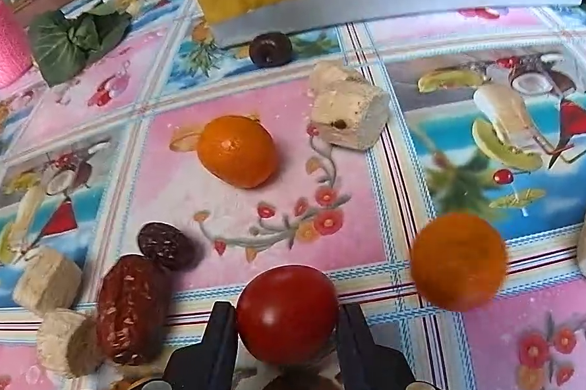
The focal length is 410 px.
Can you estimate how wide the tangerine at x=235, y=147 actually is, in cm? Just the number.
3.7

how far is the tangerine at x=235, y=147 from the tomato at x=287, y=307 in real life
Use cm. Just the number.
7.8

